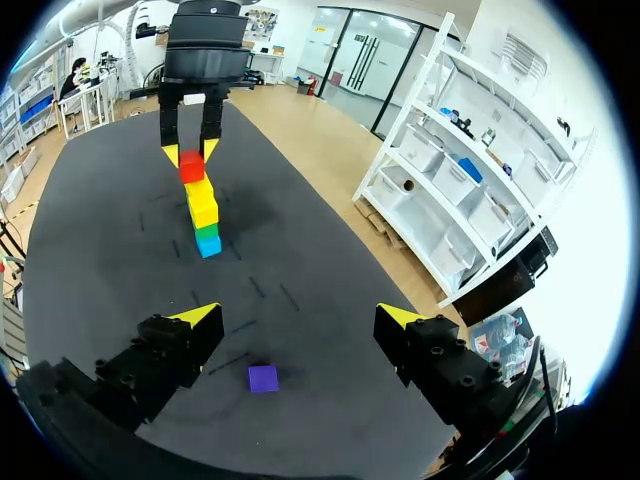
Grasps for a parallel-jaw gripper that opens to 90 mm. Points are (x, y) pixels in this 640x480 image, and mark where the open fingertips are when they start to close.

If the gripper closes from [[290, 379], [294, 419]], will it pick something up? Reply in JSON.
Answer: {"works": false, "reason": "misses"}

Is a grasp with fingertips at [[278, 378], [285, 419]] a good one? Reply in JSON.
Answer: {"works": false, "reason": "finger_hits_object"}

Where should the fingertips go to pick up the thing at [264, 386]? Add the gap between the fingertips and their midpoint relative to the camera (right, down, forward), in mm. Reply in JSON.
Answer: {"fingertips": [[238, 379], [282, 377]], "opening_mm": 52, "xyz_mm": [-53, 169, 198]}

